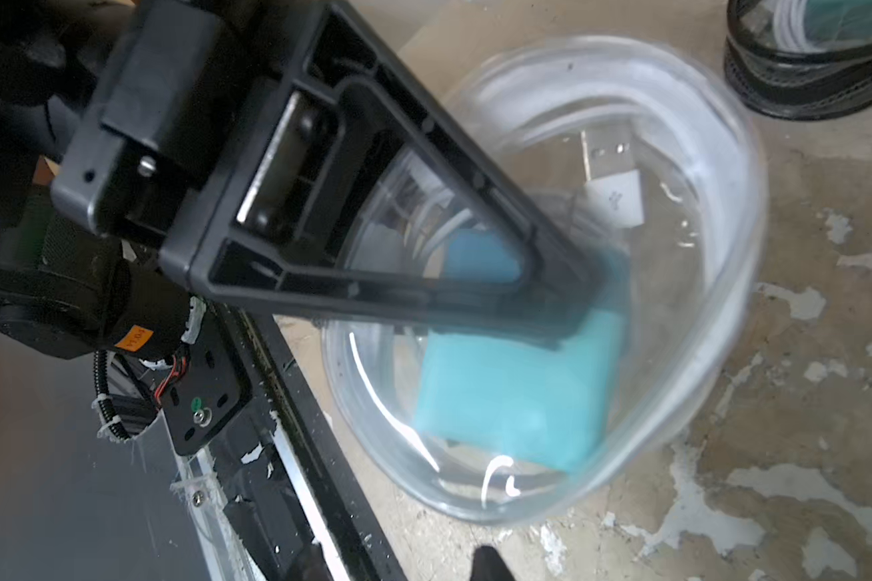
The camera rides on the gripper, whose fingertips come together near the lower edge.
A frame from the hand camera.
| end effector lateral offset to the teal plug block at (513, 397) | 25 millimeters right |
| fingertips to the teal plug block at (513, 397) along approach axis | 16 millimeters |
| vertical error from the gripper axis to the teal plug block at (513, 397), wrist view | 31 millimeters up |
